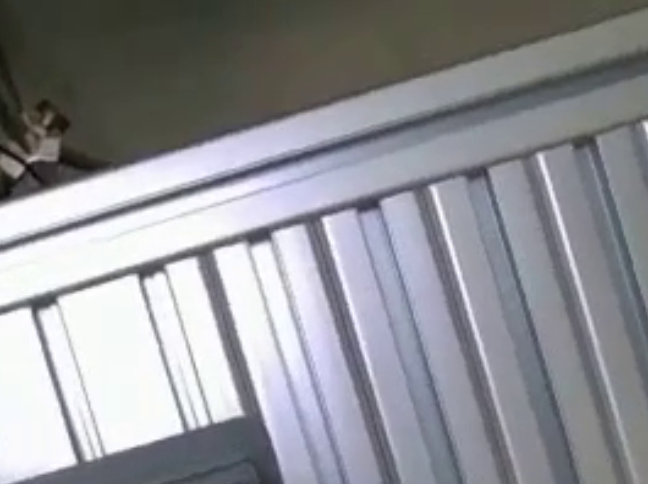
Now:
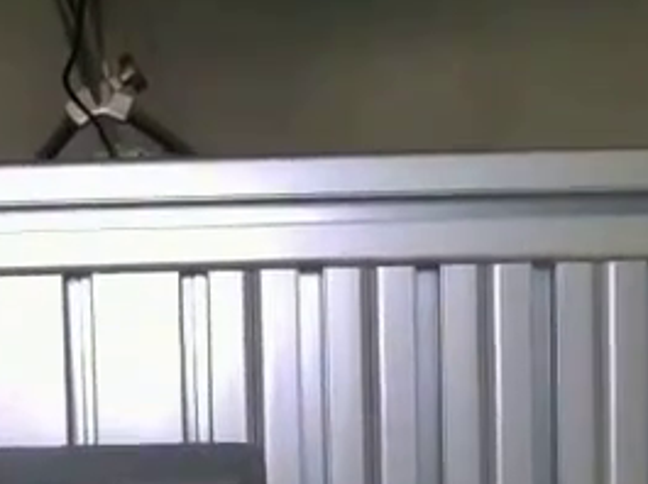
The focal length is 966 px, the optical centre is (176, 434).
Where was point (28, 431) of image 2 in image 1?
[37, 461]
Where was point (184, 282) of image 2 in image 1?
[145, 282]
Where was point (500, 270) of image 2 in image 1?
[436, 189]
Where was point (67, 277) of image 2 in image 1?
[35, 307]
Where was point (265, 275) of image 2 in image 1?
[218, 254]
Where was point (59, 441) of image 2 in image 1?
[69, 461]
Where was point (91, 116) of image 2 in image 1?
[26, 165]
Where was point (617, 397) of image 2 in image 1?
[581, 277]
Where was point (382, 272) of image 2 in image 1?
[327, 221]
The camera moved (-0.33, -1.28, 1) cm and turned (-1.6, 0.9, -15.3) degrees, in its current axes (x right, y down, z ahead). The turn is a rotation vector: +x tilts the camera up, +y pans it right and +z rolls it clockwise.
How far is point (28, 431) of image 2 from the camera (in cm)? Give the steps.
In image 1: (37, 461)
Lens distortion: small
Without the rotation = (37, 461) rotated by (1.6, -0.9, 15.3) degrees = (23, 395)
Parallax in y = 395 - 431 = -36 px
Pixels from centre = 395 - 434 = -39 px
Depth = (focal length * move down - pixels from centre * move ahead) / parallax = (966 * (-1.28) - (-39) * 1) / (-36) = (-1236.48 - (-39)) / (-36) = -1197.48 / (-36) = 33.3 cm
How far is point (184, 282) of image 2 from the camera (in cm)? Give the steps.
In image 1: (145, 282)
Lens distortion: small
Without the rotation = (145, 282) rotated by (1.6, -0.9, 15.3) degrees = (175, 250)
Parallax in y = 250 - 282 = -32 px
Pixels from centre = 250 - 434 = -184 px
Depth = (focal length * move down - pixels from centre * move ahead) / parallax = (966 * (-1.28) - (-184) * 1) / (-32) = (-1236.48 - (-184)) / (-32) = -1052.48 / (-32) = 32.9 cm
